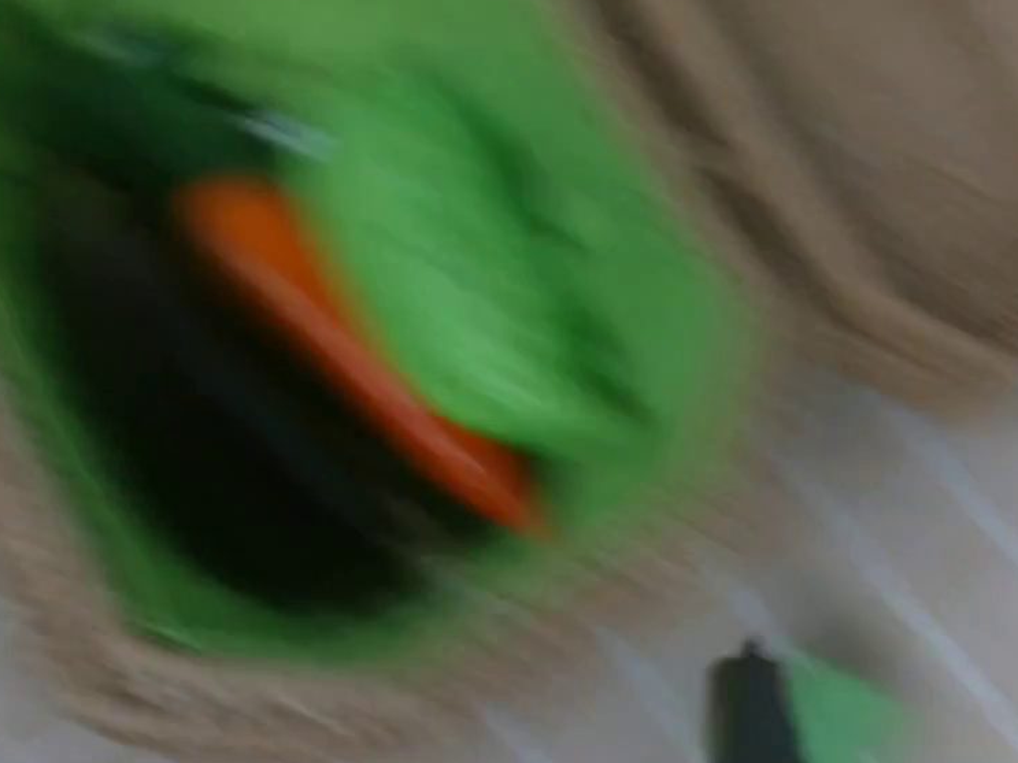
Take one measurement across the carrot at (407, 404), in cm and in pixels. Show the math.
Actual size ≈ 13.2 cm
Opposite edges: (204, 180), (523, 531)
Apparent size = √((523 − 204)² + (531 − 180)²) = 474 px
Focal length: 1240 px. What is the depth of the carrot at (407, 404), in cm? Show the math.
Depth = focal length × actual size / apparent size = 1240 × 13.2 / 474 = 34.5 cm
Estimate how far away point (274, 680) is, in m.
0.231
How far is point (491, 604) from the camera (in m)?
0.247
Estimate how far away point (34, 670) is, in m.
0.340
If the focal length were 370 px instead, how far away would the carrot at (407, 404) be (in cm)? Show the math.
Depth = focal length × actual size / apparent size = 370 × 13.2 / 474 = 10.3 cm
